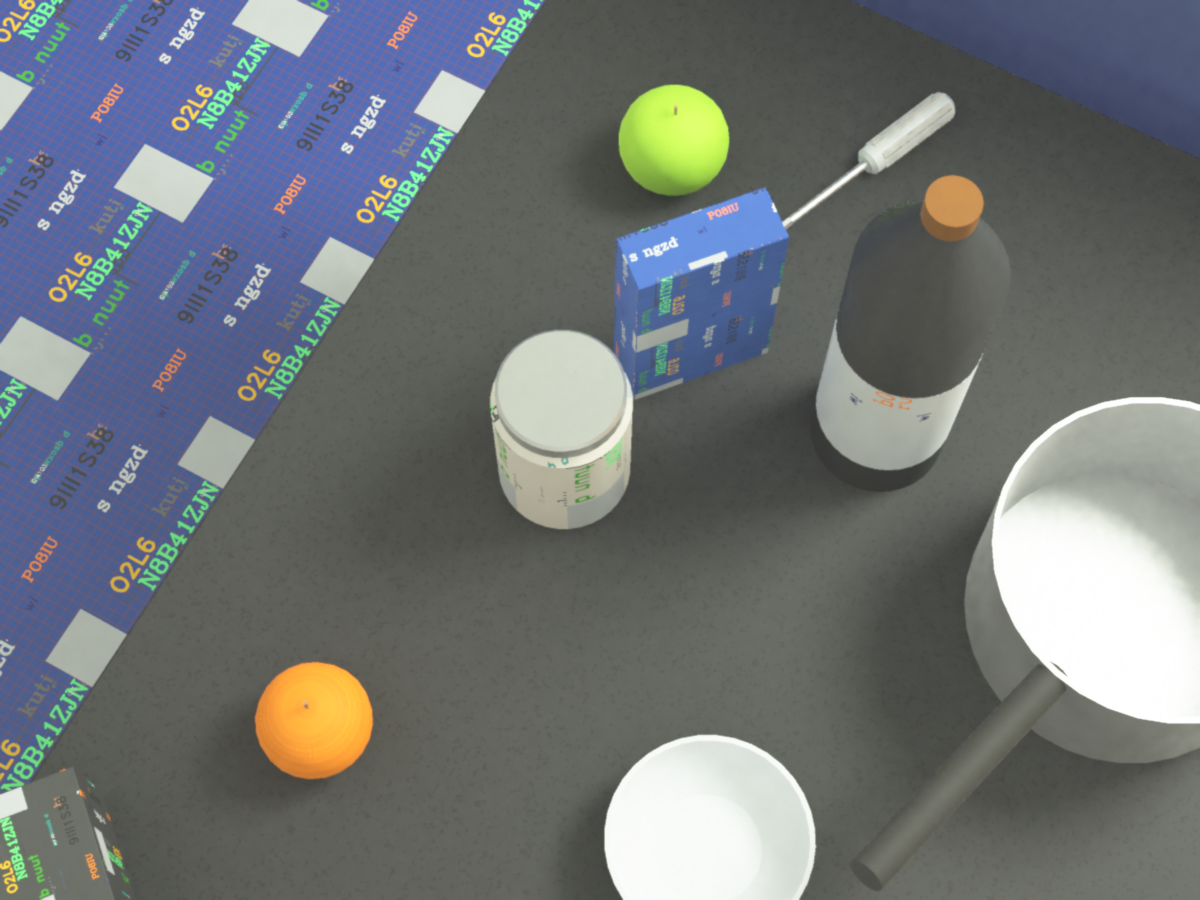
closest between the screwdriver at (889, 145) and point (161, 549): screwdriver at (889, 145)
lens-to-jar at (562, 428) distance (meters): 1.18
depth at the bowl at (709, 825) (meters): 1.23
range to point (1046, 895) (meters): 1.21
point (673, 812) camera depth (meters): 1.23
point (1129, 564) depth value (meters): 1.29
the box at (697, 292) observed depth (meters): 1.22
point (918, 844) depth (meters): 1.09
